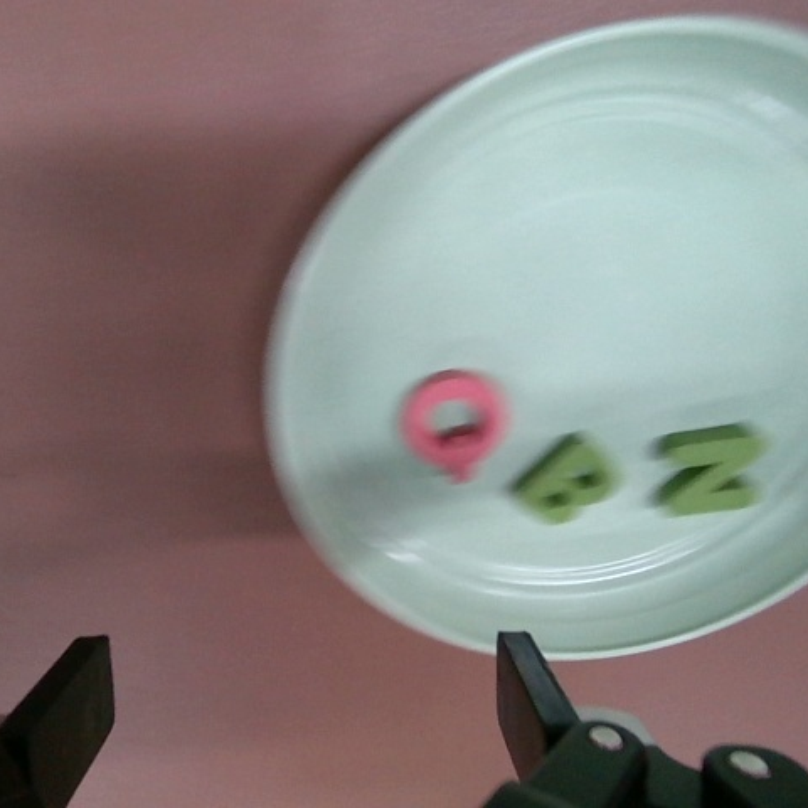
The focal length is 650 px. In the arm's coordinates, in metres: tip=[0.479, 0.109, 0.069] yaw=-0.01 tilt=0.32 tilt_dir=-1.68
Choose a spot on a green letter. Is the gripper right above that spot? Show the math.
Green letter: at (711, 455)
Spot straight below the gripper: (315, 534)
Gap right in the picture ≈ 0.130 m
Gap up in the picture ≈ 0.017 m
Picture right, in the arm's axes = (cos(yaw), sin(yaw)) = (cos(-0.01), sin(-0.01)) = (1.000, -0.010)
Picture up, in the arm's axes = (-sin(yaw), cos(yaw)) = (0.010, 1.000)
Move = gap right × picture right + gap up × picture up = 0.130 × (1.000, -0.010) + 0.017 × (0.010, 1.000) = (0.130, 0.016) m
New position = tip + move = (0.479, 0.109) + (0.130, 0.016) = (0.609, 0.125) m
Distance to move = √(0.130² + 0.016²) = 0.131 m
Lined up (within 0.02 m)? 0.131 ≥ 0.02, so no
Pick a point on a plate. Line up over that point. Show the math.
Plate: at (621, 231)
Spot straight below the gripper: (315, 534)
Gap right in the picture ≈ 0.090 m
Gap up in the picture ≈ 0.090 m
Picture right, in the arm's axes = (cos(yaw), sin(yaw)) = (cos(-0.01), sin(-0.01)) = (1.000, -0.010)
Picture up, in the arm's axes = (-sin(yaw), cos(yaw)) = (0.010, 1.000)
Move = gap right × picture right + gap up × picture up = 0.090 × (1.000, -0.010) + 0.090 × (0.010, 1.000) = (0.091, 0.089) m
New position = tip + move = (0.479, 0.109) + (0.091, 0.089) = (0.570, 0.198) m
Distance to move = √(0.091² + 0.089²) = 0.127 m
Lined up before the move (within 0.02 m)? 0.127 ≥ 0.02, so no
